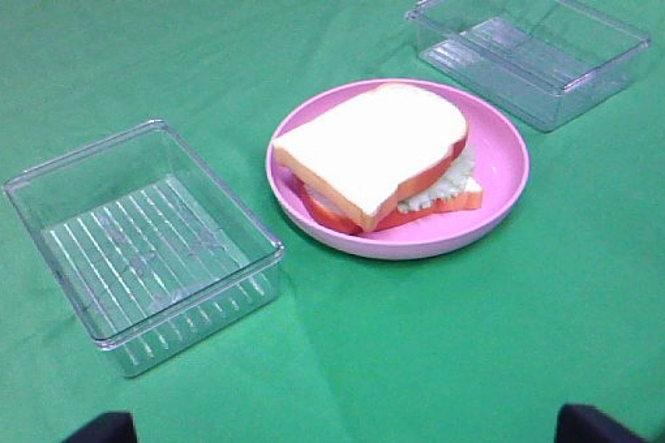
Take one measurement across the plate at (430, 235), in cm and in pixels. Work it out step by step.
Real size ≈ 20.8 cm
Edges: (266, 168), (528, 168)
Size in pixels = 528 − 266 = 262 px
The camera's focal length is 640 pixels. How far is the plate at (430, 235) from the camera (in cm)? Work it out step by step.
Distance from the camera = focal length × real size ÷ size in pixels = 640 × 20.8 ÷ 262 = 50.8 cm
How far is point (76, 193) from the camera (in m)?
0.518
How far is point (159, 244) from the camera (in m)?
0.504
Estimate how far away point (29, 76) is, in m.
0.667
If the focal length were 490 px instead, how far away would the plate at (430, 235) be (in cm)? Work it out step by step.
Distance from the camera = focal length × real size ÷ size in pixels = 490 × 20.8 ÷ 262 = 38.9 cm
